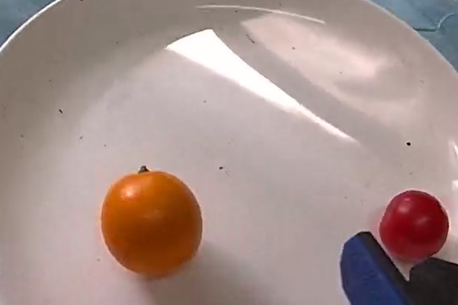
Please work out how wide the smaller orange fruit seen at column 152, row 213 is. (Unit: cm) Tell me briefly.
Something like 3.6 cm.
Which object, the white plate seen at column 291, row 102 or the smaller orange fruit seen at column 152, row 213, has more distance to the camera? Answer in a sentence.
The farther one is the white plate.
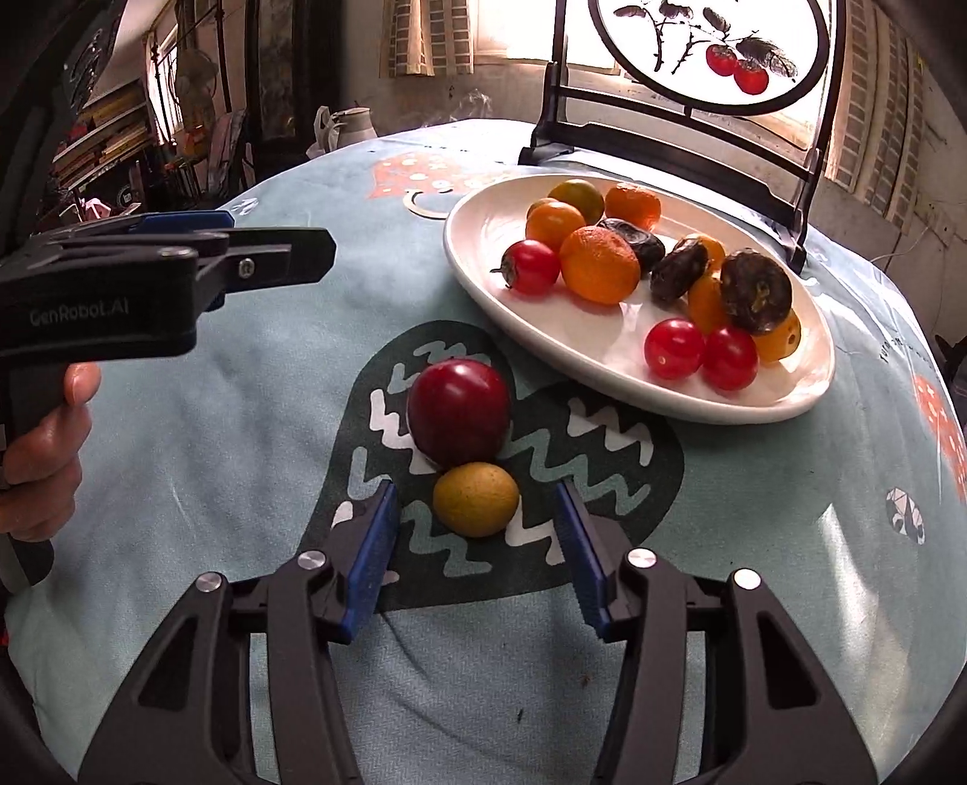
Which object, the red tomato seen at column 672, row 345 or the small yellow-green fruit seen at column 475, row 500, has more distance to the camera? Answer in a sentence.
The farther one is the red tomato.
